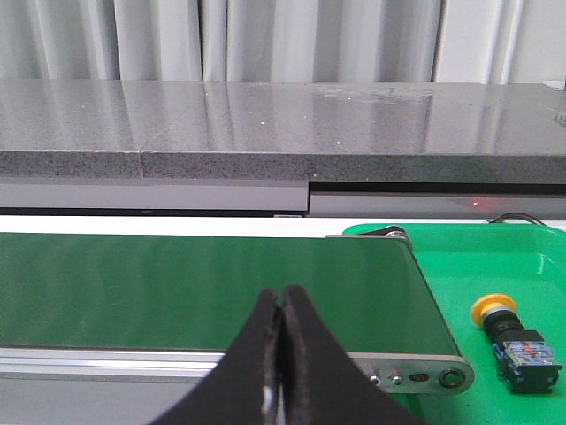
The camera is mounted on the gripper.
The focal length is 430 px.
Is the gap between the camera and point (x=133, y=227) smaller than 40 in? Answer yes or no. Yes.
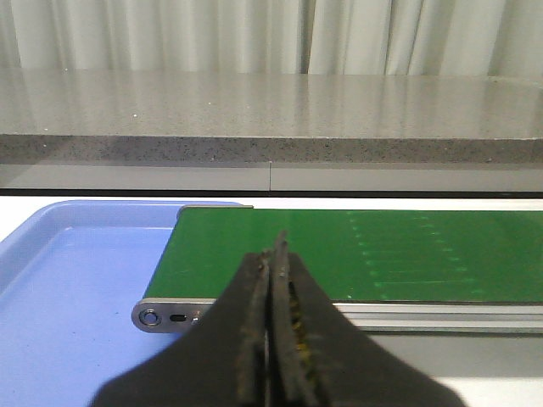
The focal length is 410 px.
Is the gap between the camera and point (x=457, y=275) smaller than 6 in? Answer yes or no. No.
